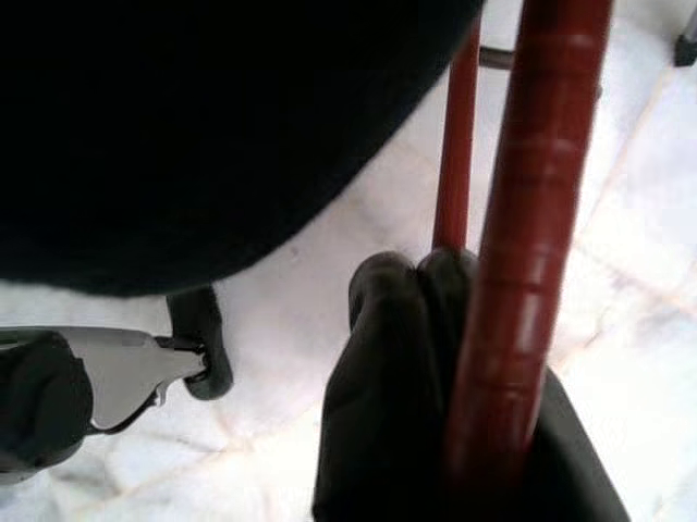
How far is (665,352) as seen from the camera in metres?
0.55

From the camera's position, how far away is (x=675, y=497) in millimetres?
552

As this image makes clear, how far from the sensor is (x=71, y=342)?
33.4 cm

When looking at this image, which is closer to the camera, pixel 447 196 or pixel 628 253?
pixel 447 196

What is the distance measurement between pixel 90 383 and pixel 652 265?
2.034 feet

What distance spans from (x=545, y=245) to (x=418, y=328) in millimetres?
22

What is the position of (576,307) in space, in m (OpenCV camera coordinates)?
(0.287, 0.066, 0.557)

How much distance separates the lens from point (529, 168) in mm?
60

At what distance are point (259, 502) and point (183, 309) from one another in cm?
29.3

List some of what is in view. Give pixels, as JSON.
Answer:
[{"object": "red hanger", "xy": [522, 216]}]

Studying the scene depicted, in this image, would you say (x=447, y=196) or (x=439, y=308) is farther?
(x=447, y=196)

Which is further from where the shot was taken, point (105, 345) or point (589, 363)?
point (589, 363)

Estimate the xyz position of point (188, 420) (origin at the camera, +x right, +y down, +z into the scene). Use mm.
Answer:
(-227, 234, 622)

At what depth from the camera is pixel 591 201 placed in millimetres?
551

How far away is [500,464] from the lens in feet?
0.18

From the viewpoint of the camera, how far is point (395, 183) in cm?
56.6

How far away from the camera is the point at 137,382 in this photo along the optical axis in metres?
0.41

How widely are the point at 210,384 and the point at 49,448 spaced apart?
0.981ft
